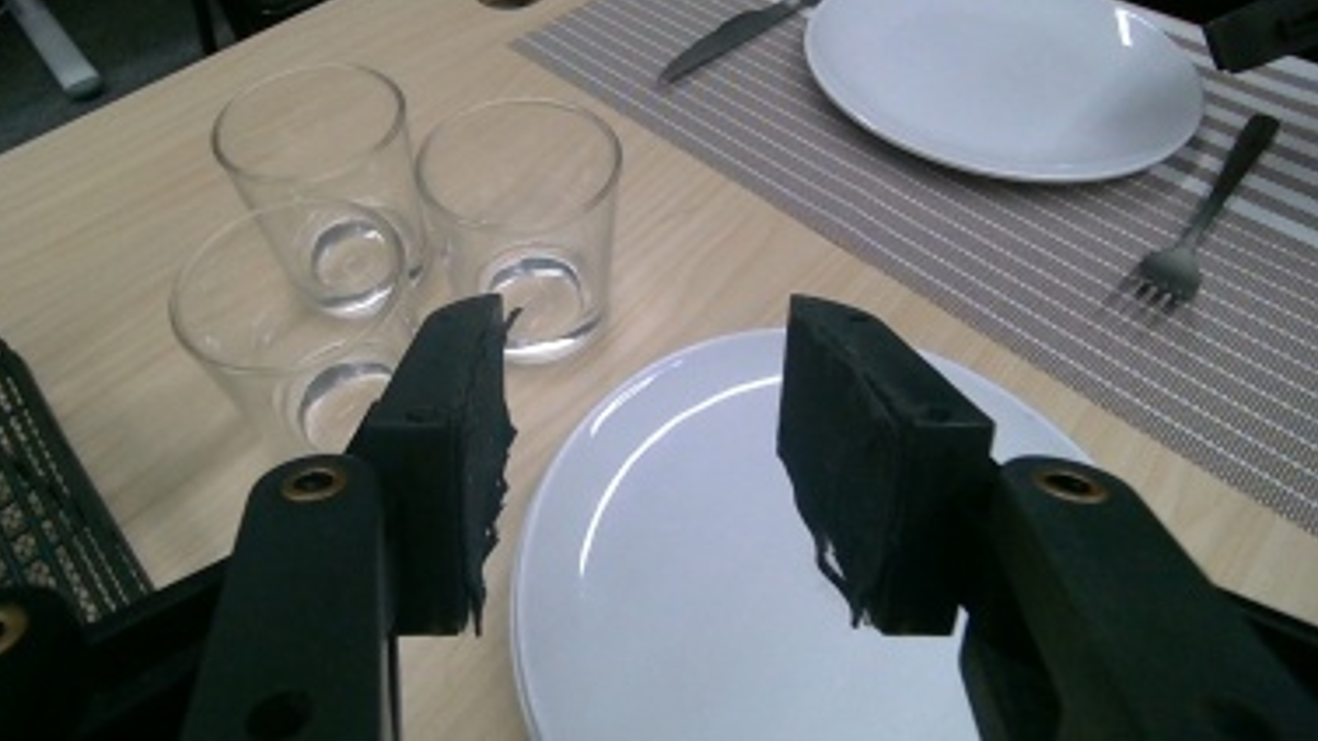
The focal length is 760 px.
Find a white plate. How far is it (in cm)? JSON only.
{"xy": [998, 68], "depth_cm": 42.6}
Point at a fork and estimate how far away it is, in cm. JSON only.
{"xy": [1169, 274], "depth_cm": 33.1}
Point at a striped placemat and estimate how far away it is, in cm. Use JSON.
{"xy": [1019, 253], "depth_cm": 34.8}
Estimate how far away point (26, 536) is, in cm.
25.5
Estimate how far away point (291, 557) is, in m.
0.06
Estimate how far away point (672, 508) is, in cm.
26.8
